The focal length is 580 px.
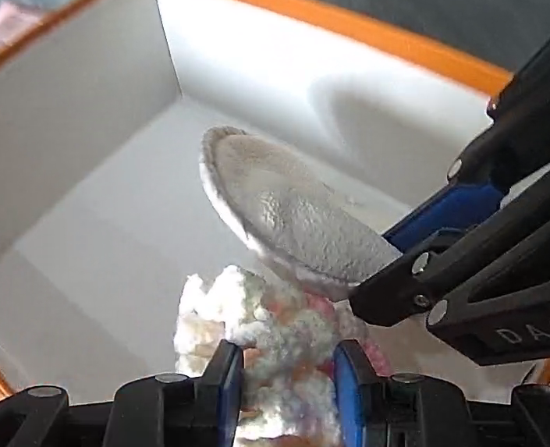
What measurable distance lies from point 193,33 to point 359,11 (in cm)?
95.9

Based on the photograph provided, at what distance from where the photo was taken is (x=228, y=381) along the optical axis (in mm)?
110

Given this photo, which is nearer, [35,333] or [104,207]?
[35,333]

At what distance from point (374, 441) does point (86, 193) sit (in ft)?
0.865

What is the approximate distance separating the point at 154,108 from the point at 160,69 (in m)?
0.024

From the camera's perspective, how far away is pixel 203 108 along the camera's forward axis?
1.194ft

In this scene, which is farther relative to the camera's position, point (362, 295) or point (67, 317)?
point (67, 317)

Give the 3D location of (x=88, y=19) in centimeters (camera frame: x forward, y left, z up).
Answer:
(29.4, 10.3, 11.1)

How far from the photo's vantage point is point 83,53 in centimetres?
30.2

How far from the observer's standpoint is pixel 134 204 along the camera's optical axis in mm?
317

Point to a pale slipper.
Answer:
(285, 210)

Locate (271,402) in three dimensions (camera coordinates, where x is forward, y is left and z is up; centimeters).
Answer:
(12.6, 0.1, -4.0)

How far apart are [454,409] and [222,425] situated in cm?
4.2

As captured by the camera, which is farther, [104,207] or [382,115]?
[104,207]

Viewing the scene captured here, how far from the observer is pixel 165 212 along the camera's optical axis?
0.312 m

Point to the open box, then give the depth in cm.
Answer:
[42, 132], 30.1 cm

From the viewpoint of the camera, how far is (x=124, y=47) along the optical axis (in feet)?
1.055

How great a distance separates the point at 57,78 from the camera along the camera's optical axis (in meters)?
0.295

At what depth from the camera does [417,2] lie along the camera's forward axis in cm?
120.0
